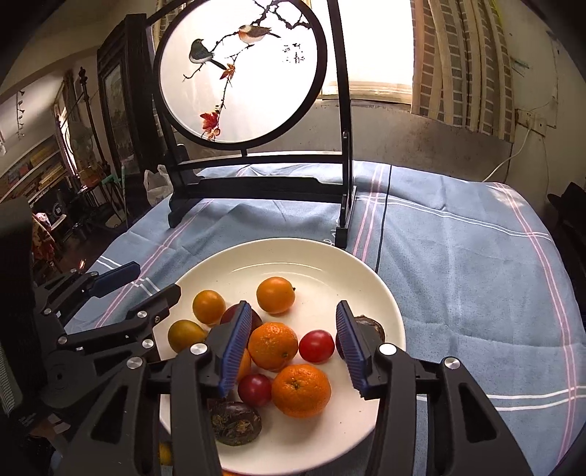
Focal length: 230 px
<question>Suppose you tipped the photo onto its side so its top edge faced right. Which of the small round red tomato seen at <316, 346> or the dark brown wrinkled fruit seen at <237, 423> would sit nearer the left edge?</question>
<answer>The dark brown wrinkled fruit.</answer>
<question>Which of the small round red tomato seen at <316, 346> or the dark brown wrinkled fruit seen at <237, 423> survives longer if the picture is cropped upward from its bottom?</question>
<answer>The small round red tomato.</answer>
